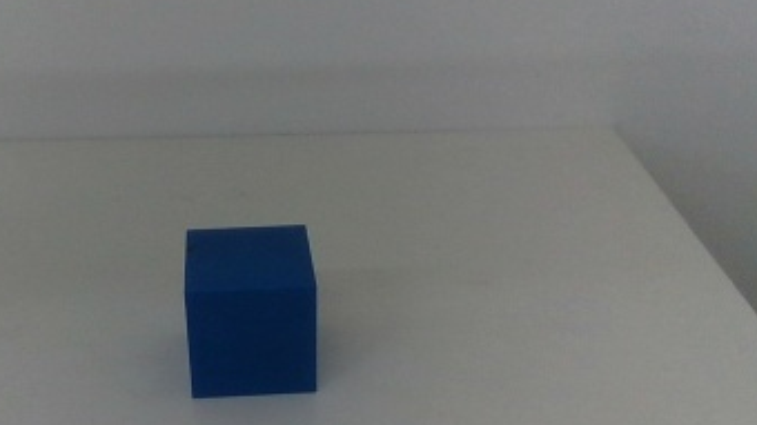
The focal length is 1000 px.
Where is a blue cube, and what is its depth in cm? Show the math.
Pixel: (250, 288)
Opposite edges: (247, 227), (255, 392)
Apparent size = √((255 − 247)² + (392 − 227)²) = 165 px
Physical size ≈ 6.8 cm
Distance from the camera = focal length × physical size ÷ apparent size = 1000 × 6.8 ÷ 165 = 41.2 cm
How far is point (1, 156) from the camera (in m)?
0.633
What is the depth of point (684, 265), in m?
0.486
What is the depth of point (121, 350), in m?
0.437
